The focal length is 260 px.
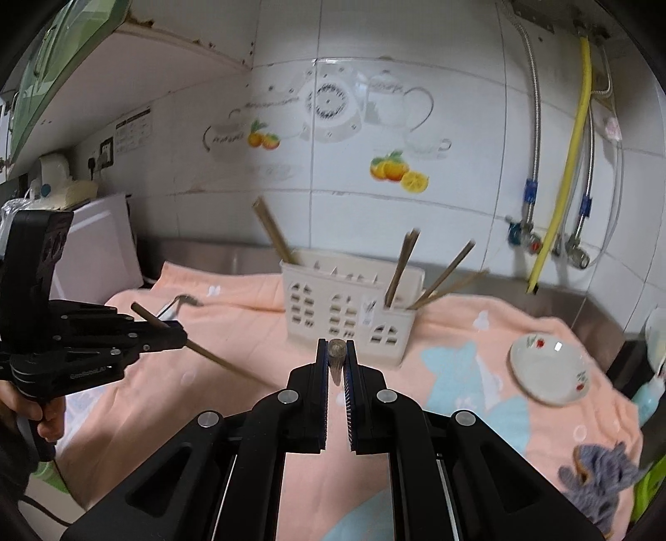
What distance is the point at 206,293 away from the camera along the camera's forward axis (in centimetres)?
51.4

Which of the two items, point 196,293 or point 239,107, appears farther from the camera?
point 196,293

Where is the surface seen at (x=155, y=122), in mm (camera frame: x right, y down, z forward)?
(-411, -373, 399)

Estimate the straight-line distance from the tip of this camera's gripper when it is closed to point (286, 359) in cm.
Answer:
27.1

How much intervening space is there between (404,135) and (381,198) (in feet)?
0.380

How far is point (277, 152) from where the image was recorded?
405 mm

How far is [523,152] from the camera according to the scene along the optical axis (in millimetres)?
309

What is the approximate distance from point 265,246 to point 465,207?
1.223ft

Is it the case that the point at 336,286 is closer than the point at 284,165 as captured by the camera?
Yes

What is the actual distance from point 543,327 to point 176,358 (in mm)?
674

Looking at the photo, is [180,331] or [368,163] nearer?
[180,331]

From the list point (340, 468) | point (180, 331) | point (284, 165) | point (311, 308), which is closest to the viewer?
point (180, 331)

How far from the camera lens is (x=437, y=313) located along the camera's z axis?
0.443m

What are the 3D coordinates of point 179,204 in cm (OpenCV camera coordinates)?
(-34.6, -17.9, 48.8)

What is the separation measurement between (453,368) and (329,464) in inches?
9.81

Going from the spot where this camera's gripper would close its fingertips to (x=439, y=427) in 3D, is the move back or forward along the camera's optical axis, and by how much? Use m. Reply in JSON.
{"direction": "back", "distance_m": 0.068}

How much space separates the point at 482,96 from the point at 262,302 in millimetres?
547

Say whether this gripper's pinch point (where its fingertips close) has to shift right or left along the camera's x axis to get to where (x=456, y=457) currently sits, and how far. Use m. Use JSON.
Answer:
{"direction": "right", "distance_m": 0.031}

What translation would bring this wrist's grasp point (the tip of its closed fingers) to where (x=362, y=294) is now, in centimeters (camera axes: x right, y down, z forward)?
(3.7, -2.2, 19.2)

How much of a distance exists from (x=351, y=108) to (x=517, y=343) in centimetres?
50.1

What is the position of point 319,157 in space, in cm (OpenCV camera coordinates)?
(-2.1, -21.3, 39.7)

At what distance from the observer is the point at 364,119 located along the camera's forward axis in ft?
1.157

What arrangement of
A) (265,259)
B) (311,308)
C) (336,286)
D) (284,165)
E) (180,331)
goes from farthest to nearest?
1. (265,259)
2. (284,165)
3. (311,308)
4. (336,286)
5. (180,331)

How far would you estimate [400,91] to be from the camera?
317 millimetres

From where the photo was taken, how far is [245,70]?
33.3 cm

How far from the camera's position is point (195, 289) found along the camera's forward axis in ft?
1.704

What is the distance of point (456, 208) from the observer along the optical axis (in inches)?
15.31
